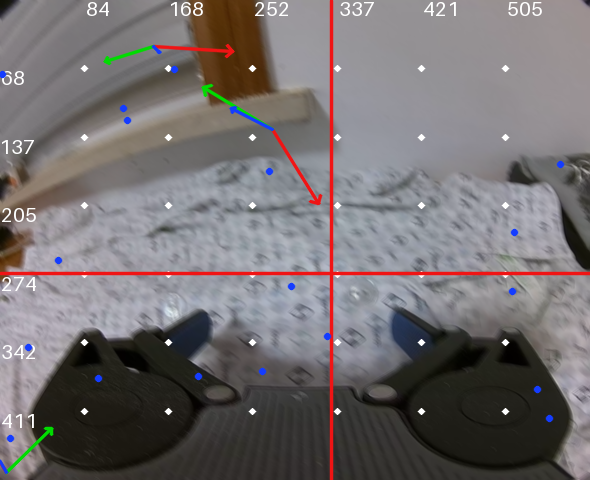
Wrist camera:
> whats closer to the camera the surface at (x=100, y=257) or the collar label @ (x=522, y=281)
collar label @ (x=522, y=281)
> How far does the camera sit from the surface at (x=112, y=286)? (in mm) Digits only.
204
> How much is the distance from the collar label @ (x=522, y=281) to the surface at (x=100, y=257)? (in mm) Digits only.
391
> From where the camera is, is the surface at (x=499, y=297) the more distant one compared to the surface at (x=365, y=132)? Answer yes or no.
No.
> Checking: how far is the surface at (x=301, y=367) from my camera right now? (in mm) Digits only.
121
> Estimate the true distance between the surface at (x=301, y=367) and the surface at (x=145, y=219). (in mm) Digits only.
274
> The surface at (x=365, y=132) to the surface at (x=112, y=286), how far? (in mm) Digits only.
318
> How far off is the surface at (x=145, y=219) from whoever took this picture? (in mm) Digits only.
297
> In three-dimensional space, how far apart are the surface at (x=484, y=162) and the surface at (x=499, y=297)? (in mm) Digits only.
246
